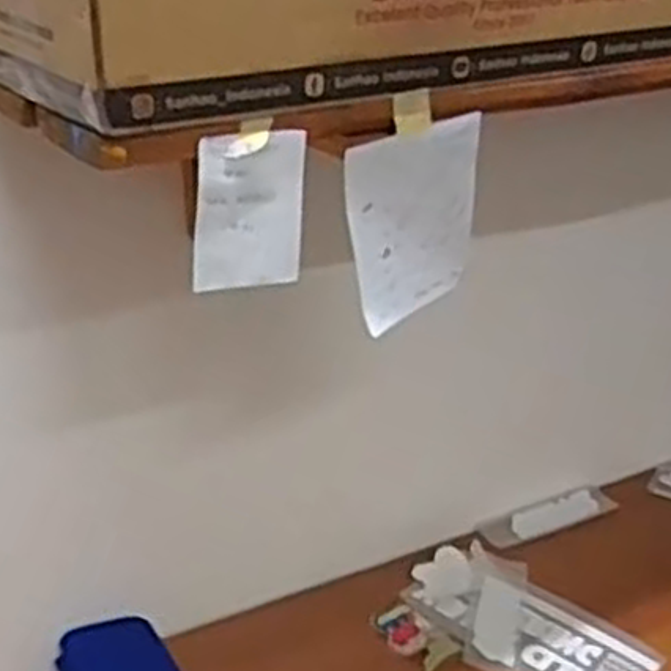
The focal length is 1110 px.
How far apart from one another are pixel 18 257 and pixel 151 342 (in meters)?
0.185

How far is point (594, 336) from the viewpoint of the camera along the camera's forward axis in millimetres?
1560

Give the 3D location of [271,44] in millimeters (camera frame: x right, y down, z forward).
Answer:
(-41, -186, 709)

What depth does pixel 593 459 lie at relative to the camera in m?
1.585

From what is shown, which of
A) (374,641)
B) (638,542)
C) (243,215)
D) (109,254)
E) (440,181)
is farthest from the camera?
(638,542)

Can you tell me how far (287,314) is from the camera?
1258 mm

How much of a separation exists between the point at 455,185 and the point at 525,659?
0.635 metres

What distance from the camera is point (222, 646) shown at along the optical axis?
1.234 metres

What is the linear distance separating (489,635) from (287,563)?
0.251m

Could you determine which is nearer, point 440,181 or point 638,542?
point 440,181

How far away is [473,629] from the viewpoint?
128.2 cm

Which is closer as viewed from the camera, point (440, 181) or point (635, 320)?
point (440, 181)

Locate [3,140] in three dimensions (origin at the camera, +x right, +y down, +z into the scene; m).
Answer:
(-0.306, -0.180, 1.013)

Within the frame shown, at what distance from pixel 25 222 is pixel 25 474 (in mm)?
273

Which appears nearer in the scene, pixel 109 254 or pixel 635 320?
pixel 109 254

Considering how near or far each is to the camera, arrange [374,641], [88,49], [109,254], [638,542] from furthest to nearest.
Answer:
[638,542] > [374,641] > [109,254] > [88,49]

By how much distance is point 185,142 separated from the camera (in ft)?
2.306

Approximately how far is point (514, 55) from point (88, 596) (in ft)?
2.458

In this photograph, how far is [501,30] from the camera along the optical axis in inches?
31.46

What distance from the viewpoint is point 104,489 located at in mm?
1204

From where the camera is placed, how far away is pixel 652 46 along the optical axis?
34.80 inches

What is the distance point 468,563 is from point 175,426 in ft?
1.357

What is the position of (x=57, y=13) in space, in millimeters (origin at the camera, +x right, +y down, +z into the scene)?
(-173, -200, 685)
